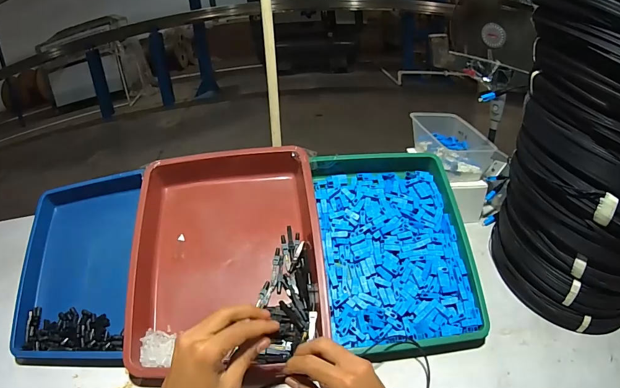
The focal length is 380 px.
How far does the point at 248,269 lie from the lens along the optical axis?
530mm

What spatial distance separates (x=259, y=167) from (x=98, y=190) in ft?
0.984

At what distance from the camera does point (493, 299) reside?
1.765ft

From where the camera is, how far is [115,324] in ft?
1.582

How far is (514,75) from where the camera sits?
724mm

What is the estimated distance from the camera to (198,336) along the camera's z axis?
310 millimetres

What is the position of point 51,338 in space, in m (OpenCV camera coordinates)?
(-0.389, 0.206, 0.449)

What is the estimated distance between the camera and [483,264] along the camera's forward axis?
0.604m

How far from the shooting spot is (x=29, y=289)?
48.8 cm

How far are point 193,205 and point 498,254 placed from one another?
52.0 cm

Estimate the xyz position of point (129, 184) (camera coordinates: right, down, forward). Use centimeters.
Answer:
(-30.0, -2.5, 59.3)

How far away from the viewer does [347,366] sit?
12.76 inches

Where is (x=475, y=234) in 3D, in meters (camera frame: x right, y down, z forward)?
(0.313, 0.063, 0.668)

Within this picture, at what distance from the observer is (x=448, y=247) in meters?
0.546
